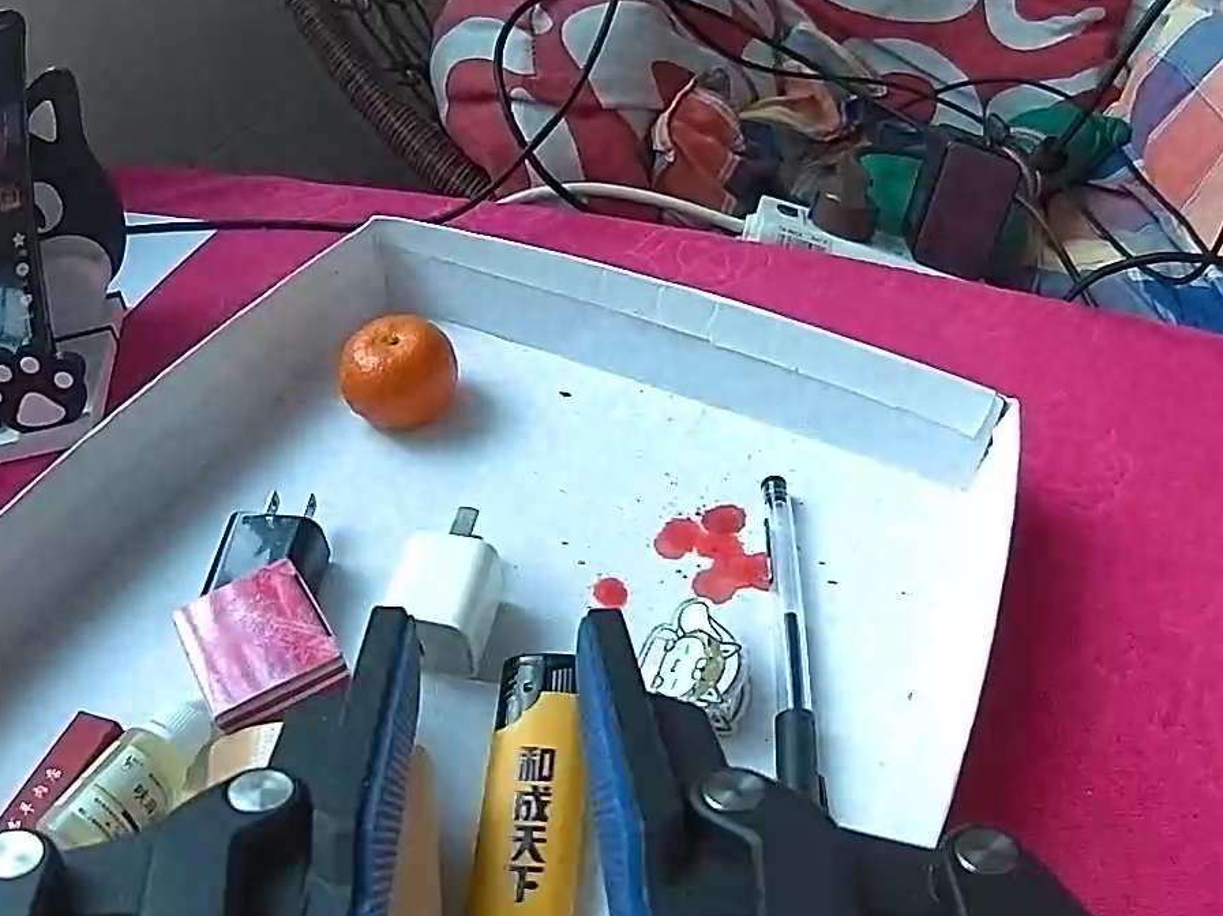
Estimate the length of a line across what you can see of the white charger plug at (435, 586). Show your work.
Physical size ≈ 2.7 cm
Endpoints: (392, 577), (497, 599)
Size in the image = √((497 − 392)² + (599 − 577)²) = 107 px
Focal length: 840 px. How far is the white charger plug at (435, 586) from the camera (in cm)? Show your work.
Depth = focal length × physical size / size in the image = 840 × 2.7 / 107 = 21.2 cm
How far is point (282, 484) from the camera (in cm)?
27.6
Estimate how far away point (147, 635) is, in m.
0.23
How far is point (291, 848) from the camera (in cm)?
7.4
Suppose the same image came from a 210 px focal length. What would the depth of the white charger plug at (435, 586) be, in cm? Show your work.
Depth = focal length × physical size / size in the image = 210 × 2.7 / 107 = 5.3 cm
